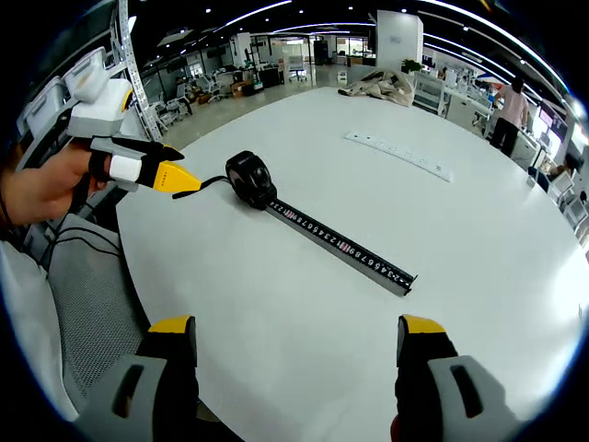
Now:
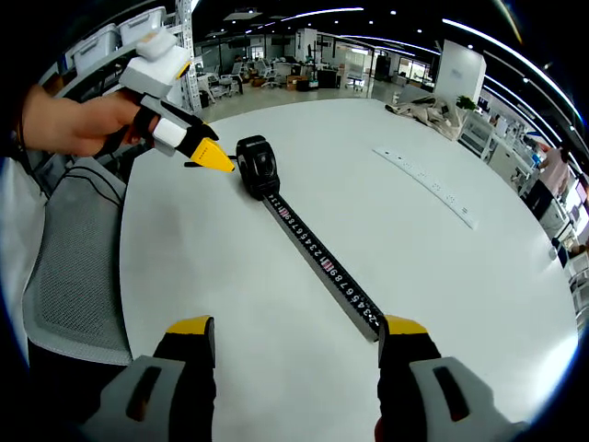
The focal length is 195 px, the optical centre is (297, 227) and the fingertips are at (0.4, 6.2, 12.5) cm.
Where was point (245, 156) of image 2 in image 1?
[239, 173]
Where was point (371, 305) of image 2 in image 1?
[391, 267]
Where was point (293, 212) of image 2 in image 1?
[298, 211]
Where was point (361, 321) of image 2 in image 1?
[387, 283]
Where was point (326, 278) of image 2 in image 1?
[348, 258]
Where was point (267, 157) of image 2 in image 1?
[262, 170]
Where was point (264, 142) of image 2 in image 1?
[253, 156]
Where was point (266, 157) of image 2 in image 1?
[261, 169]
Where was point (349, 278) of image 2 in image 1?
[366, 251]
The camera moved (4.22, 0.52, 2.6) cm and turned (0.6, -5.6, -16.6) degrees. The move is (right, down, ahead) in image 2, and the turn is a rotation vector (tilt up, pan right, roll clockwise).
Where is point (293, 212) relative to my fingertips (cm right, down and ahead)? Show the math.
Match in image 1: (298, 211)
Lens distortion: small
With the camera's turn undone = (298, 211) rotated by (-0.6, 5.6, 16.6) degrees = (321, 217)
Shift in x = 321 - 293 = 28 px
Pixels from centre = 321 - 297 = 24 px
Depth = (focal length · move right - pixels from centre · move ahead) / shift = (195 · 4.22 - 24 · 2.6) / 28 = (822.9 - 62.4) / 28 = 760.5 / 28 = 27.2 cm
Right of the camera ≈ -0.7 cm
Down from the camera ≈ -2.2 cm
From the fingertips = (right, down, depth) - fingertips = (-0.7, -2.2, 27.2) - (0.4, 6.2, 12.5) = (-1.1, -8.4, 14.7) cm
Between the fingers? no
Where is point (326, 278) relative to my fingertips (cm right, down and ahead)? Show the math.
Match in image 1: (348, 258)
Lens distortion: small
With the camera's turn undone = (348, 258) rotated by (-0.6, 5.6, 16.6) degrees = (357, 277)
Shift in x = 357 - 326 = 31 px
Pixels from centre = 357 - 297 = 60 px
Depth = (focal length · move right - pixels from centre · move ahead) / shift = (195 · 4.22 - 60 · 2.6) / 31 = (822.9 - 156) / 31 = 666.9 / 31 = 21.5 cm
Right of the camera ≈ 3.2 cm
Down from the camera ≈ 5.8 cm
From the fingertips = (right, down, depth) - fingertips = (3.2, 5.8, 21.5) - (0.4, 6.2, 12.5) = (2.8, -0.4, 9.0) cm
Between the fingers? no
